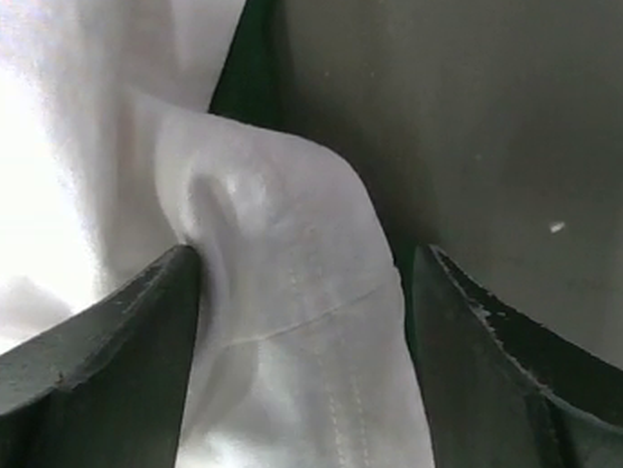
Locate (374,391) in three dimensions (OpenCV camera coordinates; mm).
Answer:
(15, 37, 171)

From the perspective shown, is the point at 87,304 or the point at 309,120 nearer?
the point at 87,304

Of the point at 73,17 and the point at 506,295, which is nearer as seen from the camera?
the point at 73,17

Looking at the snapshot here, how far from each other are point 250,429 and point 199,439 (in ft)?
0.04

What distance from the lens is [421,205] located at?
0.548 feet

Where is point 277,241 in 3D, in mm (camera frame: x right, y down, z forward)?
(-7, 1, 154)

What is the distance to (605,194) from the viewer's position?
147 millimetres

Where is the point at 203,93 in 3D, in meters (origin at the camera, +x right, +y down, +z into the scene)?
(-0.027, -0.036, 0.176)

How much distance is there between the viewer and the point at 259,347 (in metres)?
0.16

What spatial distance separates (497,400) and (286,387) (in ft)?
0.28

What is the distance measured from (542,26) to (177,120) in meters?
0.08

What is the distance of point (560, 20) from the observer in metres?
0.14

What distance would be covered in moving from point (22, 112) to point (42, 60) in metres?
0.01

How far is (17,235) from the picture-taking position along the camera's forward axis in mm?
157

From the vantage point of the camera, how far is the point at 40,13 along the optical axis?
137mm

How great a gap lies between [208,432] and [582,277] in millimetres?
89

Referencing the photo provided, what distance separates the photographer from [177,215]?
0.501ft

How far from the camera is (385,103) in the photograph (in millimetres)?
165

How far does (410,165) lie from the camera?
0.545ft

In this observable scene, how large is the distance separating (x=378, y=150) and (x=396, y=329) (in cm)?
4.3

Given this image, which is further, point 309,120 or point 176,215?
point 309,120
